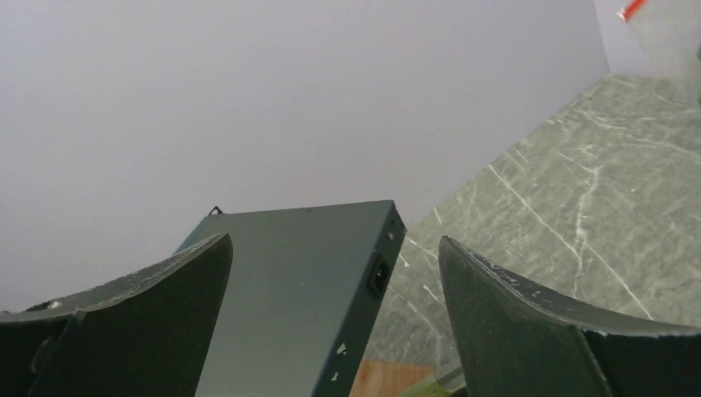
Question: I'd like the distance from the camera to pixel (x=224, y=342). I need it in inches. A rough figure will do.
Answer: Roughly 11 in.

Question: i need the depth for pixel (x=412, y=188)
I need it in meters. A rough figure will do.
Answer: Maybe 0.74 m.

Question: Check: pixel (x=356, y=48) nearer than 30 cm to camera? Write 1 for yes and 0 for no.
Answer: 0

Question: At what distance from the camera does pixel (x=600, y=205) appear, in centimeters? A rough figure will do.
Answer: I'd say 55 cm.

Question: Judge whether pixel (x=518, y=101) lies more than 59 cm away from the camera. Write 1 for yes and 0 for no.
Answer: 1

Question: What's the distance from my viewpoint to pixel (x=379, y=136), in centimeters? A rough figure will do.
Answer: Somewhere near 68 cm.

